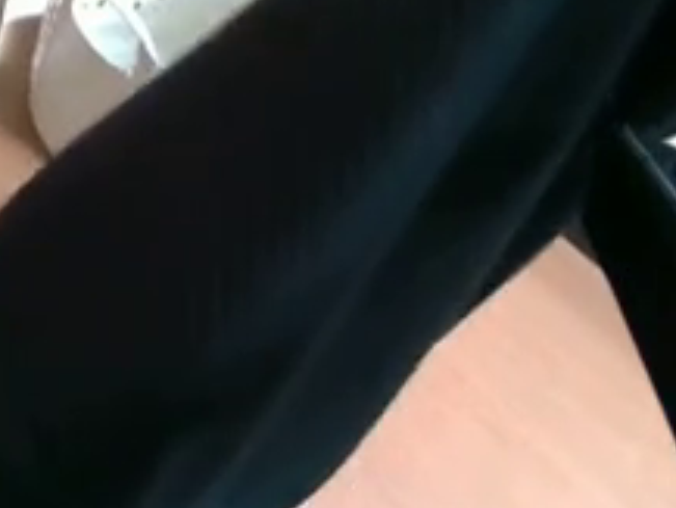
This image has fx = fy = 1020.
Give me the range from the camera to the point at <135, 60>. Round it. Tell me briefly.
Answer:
It's about 1.2 m away.
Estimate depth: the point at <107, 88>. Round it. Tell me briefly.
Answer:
The point at <107, 88> sits about 1.3 m away.
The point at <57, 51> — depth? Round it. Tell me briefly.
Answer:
The camera is 1.3 m from the point at <57, 51>.
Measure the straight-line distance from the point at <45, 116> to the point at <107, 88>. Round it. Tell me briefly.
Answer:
I get 0.2 m.
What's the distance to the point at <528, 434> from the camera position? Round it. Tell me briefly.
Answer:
It's 1.6 m away.
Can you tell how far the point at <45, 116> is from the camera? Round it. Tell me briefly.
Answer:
I'd estimate 1.4 m.
